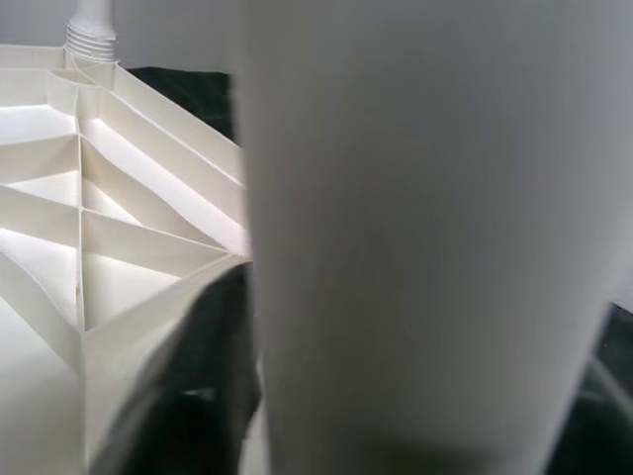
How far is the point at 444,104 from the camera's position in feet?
0.16

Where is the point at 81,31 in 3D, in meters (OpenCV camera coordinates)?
(-0.229, -0.194, 0.381)

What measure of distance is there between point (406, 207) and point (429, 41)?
0.02 meters

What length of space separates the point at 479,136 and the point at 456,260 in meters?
0.02

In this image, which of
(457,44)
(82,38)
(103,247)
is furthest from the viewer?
(82,38)

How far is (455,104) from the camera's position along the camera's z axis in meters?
0.05

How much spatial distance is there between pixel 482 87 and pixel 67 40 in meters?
0.47

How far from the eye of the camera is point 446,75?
4.9cm

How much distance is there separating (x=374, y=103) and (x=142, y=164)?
13.51 inches

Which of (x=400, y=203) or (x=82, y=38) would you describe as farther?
(x=82, y=38)

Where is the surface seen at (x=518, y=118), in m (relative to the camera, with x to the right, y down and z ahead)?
(0.026, -0.015, 0.051)

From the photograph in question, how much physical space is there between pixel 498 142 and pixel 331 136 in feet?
0.07

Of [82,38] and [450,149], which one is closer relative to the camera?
[450,149]

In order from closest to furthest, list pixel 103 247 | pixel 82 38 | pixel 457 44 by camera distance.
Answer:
pixel 457 44, pixel 103 247, pixel 82 38

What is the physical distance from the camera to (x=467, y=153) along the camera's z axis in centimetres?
5.2

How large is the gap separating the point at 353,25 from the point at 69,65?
1.454 feet

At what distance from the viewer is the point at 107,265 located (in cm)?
23.6

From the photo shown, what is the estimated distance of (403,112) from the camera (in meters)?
0.05

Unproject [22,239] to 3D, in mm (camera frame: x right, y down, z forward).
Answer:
(-174, 5, 231)

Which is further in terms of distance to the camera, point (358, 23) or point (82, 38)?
point (82, 38)

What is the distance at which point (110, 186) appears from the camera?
299 mm

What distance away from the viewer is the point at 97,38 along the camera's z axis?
1.269 feet

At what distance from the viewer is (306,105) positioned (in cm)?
5.3
